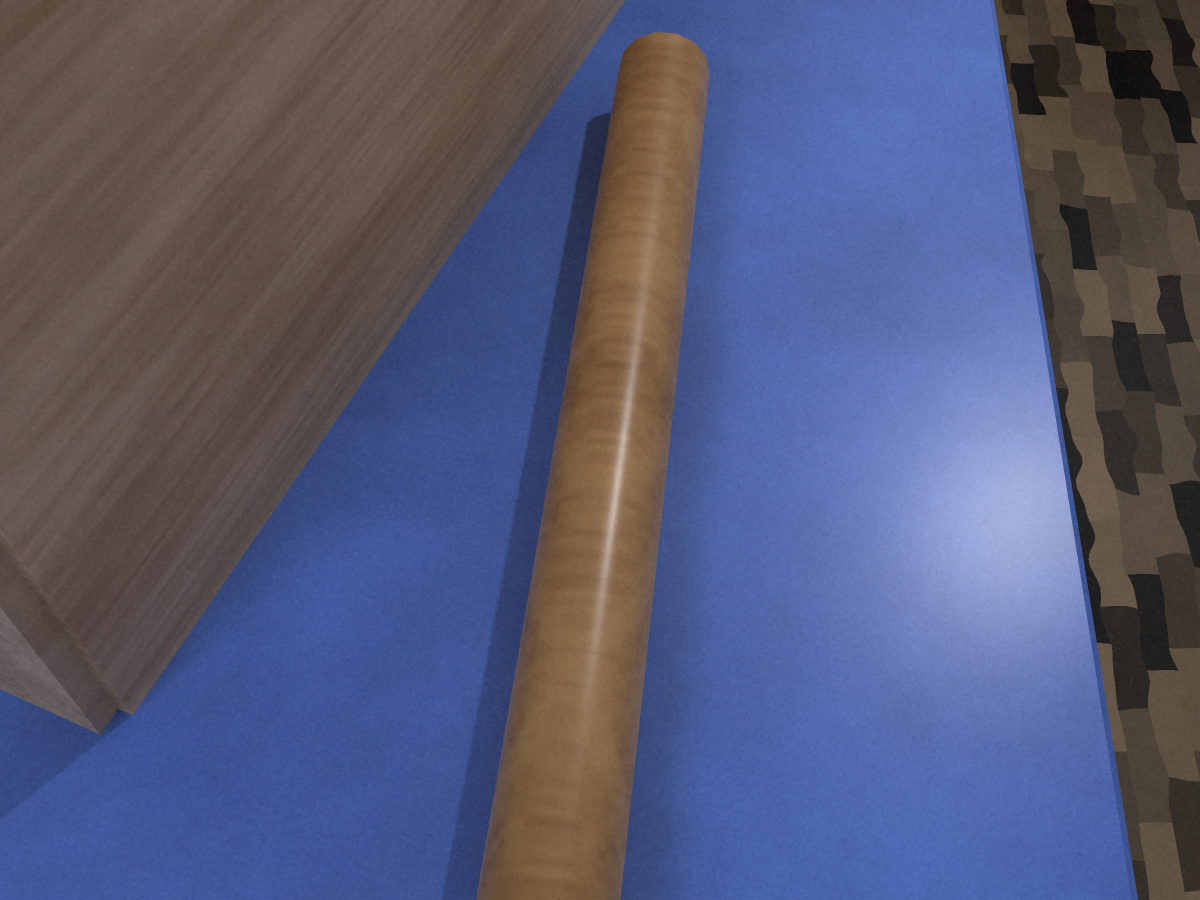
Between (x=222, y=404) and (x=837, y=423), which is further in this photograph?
(x=837, y=423)

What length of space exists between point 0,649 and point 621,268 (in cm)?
15.1

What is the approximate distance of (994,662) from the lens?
0.871 feet

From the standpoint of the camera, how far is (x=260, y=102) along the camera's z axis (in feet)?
0.749

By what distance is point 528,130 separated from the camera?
1.162 feet

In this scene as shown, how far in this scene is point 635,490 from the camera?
0.858ft

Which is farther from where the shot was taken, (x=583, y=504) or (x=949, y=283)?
(x=949, y=283)

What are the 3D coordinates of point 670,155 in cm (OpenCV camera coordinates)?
(1.7, -7.3, 31.8)

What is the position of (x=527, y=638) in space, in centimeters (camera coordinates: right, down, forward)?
(-1.4, 3.6, 24.6)

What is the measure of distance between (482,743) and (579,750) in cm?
3.4

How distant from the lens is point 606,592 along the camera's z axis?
24.6 cm

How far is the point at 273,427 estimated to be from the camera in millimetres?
273

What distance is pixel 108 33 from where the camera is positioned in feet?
0.611

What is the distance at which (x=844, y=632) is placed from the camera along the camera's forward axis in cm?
26.9

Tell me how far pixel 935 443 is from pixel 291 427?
0.146 metres

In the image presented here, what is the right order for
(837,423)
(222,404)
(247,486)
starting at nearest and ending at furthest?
(222,404) → (247,486) → (837,423)

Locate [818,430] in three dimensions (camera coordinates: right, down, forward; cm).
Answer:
(5.1, -0.5, 30.0)

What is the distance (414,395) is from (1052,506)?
14.8cm

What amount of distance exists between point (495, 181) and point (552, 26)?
0.045m

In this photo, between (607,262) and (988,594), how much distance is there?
11.2 cm

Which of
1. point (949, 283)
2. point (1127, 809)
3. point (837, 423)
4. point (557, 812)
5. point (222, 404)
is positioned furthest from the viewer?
point (1127, 809)

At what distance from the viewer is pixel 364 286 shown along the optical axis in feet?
0.956
